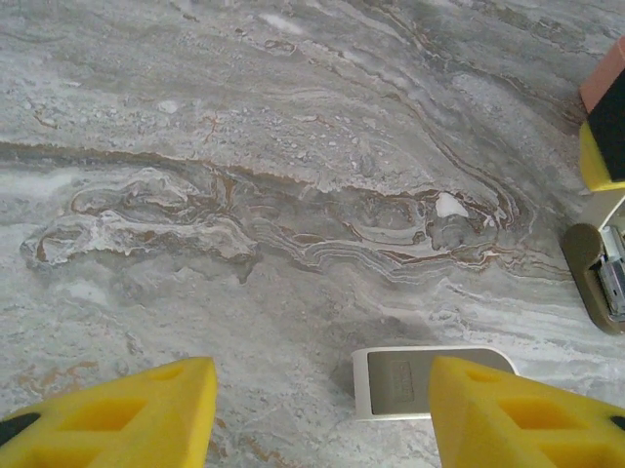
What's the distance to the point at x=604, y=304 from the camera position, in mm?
about 219 millimetres
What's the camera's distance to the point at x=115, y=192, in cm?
about 19.3 centimetres
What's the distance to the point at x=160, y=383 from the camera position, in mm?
about 75 millimetres
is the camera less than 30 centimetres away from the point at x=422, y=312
yes
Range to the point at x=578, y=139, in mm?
about 296 millimetres
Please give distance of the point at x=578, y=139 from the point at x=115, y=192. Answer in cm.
about 32.8 centimetres
